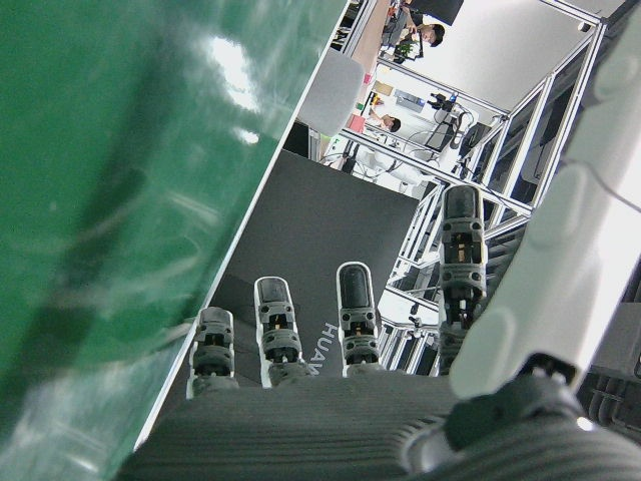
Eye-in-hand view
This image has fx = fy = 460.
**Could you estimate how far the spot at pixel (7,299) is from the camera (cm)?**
8.3cm.

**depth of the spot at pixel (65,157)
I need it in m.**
0.080m.

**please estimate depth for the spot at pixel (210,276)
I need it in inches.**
10.3in.

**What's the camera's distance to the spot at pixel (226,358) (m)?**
0.210m.

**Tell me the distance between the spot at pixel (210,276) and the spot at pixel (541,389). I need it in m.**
0.215m.

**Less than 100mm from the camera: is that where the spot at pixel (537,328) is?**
Yes.

